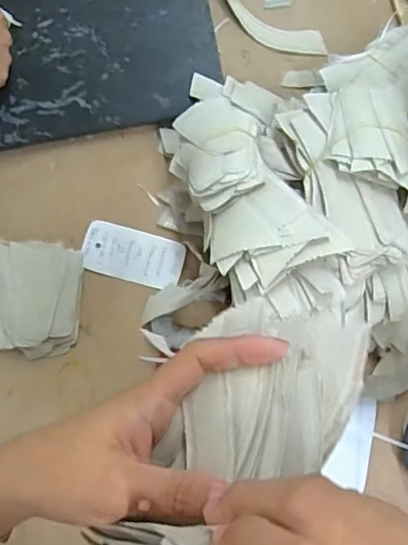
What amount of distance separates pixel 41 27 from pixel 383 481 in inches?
22.82

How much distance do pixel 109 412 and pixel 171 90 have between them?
0.41 metres

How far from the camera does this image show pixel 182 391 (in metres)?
0.28

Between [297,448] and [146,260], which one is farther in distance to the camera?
[146,260]

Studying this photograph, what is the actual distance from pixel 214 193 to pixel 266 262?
7.4 centimetres

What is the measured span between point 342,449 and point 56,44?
1.669ft

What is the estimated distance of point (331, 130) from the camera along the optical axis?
50.1 centimetres

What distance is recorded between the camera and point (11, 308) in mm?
558

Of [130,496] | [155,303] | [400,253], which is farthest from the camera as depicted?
[155,303]

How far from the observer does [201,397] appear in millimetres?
284

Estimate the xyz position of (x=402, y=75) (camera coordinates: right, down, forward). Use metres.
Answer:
(0.191, -0.189, 0.533)

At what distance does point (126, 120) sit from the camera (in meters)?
0.59

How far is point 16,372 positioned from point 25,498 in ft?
1.05

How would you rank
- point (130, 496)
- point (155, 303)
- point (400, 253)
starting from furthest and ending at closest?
point (155, 303) > point (400, 253) > point (130, 496)

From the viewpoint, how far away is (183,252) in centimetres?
57.9

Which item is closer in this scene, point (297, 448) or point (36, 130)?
point (297, 448)

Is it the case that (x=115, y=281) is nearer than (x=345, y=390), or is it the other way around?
(x=345, y=390)

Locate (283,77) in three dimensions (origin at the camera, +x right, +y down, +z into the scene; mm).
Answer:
(86, -211, 602)

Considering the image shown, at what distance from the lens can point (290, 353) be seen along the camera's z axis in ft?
0.92

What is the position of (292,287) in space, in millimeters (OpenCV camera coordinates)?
(72, 12, 461)

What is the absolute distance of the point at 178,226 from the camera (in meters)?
0.58

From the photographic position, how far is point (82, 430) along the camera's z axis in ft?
0.90
